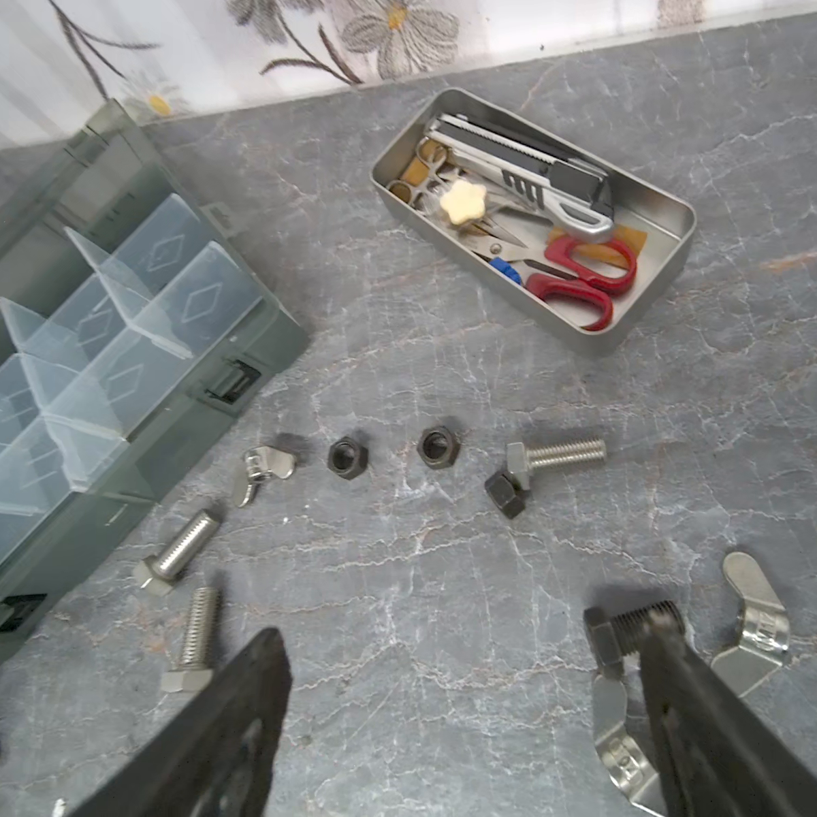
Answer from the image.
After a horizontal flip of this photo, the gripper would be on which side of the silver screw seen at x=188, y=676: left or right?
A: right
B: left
B
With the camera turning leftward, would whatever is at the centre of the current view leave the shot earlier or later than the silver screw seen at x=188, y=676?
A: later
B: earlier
B
